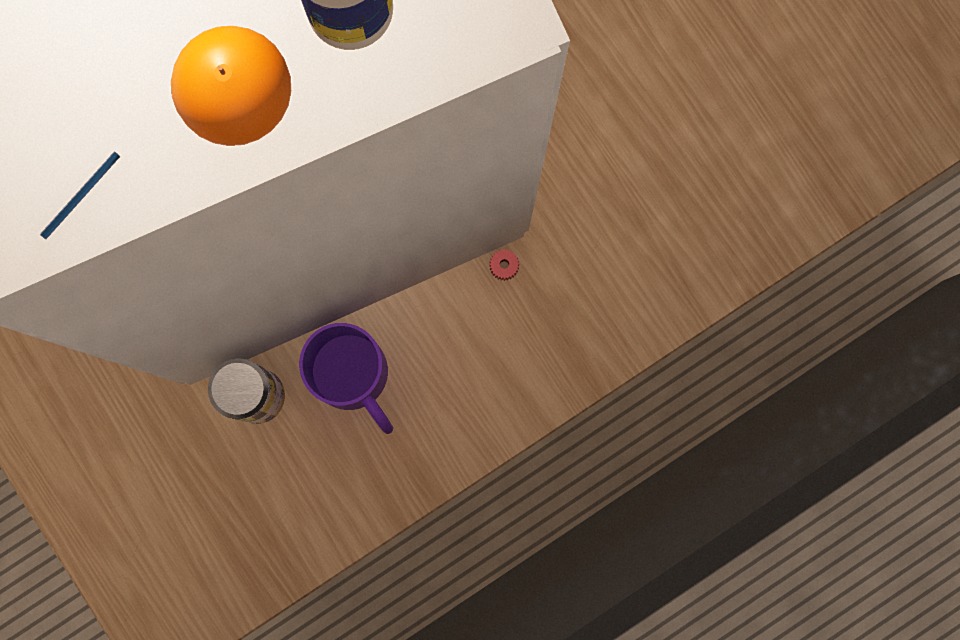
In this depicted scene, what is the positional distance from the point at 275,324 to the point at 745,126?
50.2 cm

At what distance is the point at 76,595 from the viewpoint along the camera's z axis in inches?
91.87

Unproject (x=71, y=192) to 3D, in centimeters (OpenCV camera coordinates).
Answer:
(-21.9, -6.8, 89.4)

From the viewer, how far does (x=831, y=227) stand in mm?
1597

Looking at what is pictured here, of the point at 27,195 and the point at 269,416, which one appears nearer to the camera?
the point at 27,195

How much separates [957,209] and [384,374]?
3.848ft

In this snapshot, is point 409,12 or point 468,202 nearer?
point 409,12

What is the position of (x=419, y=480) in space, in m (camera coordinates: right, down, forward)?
(-0.057, 0.152, 1.573)

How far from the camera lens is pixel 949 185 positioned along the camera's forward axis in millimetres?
2392

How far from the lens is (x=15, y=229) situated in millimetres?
892

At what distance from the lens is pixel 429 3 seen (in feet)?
2.966

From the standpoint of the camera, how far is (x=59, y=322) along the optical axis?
1.020m

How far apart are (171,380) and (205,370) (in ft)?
0.105

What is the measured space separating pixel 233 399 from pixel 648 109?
49.2 cm

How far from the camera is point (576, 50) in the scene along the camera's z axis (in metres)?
1.613

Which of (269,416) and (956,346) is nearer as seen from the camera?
(956,346)

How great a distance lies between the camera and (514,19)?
903mm

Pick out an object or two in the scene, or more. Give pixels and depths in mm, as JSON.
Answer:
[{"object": "can", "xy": [246, 391], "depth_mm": 1447}, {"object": "gear", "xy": [504, 258], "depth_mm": 1575}]
